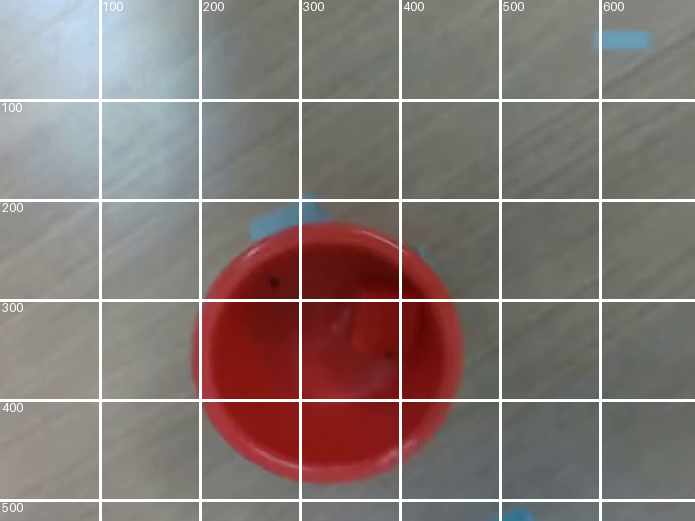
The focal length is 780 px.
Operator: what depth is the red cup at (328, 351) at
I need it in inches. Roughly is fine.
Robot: Roughly 14 in.
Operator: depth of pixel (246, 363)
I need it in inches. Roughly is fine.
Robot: Roughly 13 in.
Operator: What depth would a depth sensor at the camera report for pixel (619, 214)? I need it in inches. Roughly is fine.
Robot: Roughly 13 in.
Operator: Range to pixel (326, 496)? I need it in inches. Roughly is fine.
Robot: Roughly 14 in.
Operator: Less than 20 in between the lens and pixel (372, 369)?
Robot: Yep.
